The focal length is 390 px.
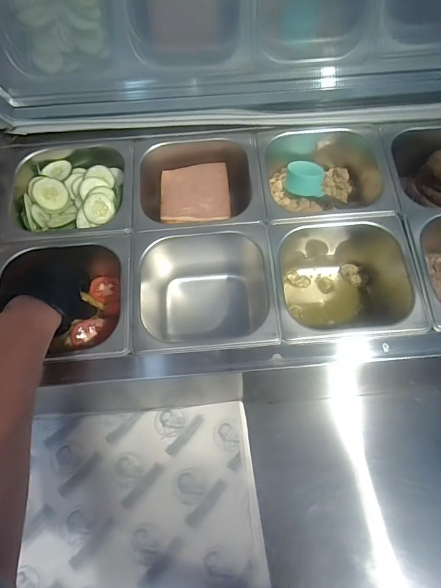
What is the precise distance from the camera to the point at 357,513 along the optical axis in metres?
0.48

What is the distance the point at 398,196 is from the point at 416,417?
0.31 metres

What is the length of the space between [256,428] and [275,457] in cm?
4.5

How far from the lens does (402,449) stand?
1.722 ft

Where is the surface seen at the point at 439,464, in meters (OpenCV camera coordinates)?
(0.290, 0.226, 0.512)

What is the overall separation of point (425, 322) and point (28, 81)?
63.9cm

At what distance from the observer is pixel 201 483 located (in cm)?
49.1

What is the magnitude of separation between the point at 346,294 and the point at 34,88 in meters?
0.56

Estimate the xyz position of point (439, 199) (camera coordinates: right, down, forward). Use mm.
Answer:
(318, -138, 562)

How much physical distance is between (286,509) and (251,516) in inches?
2.08

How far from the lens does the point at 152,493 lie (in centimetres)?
48.7

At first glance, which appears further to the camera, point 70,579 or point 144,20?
point 144,20

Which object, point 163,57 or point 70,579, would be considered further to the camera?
point 163,57

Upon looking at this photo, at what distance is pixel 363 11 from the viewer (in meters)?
0.54

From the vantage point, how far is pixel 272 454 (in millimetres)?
524

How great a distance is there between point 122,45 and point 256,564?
2.303 ft

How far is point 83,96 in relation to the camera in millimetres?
599

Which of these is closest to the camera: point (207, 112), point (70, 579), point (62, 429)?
point (70, 579)

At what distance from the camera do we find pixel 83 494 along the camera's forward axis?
0.49 m

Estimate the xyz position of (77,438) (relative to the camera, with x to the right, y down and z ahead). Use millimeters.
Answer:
(-196, 198, 529)

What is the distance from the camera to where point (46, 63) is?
1.866ft

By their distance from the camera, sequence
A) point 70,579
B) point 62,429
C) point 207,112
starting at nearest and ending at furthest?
point 70,579 → point 62,429 → point 207,112

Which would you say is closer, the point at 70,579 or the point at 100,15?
the point at 70,579
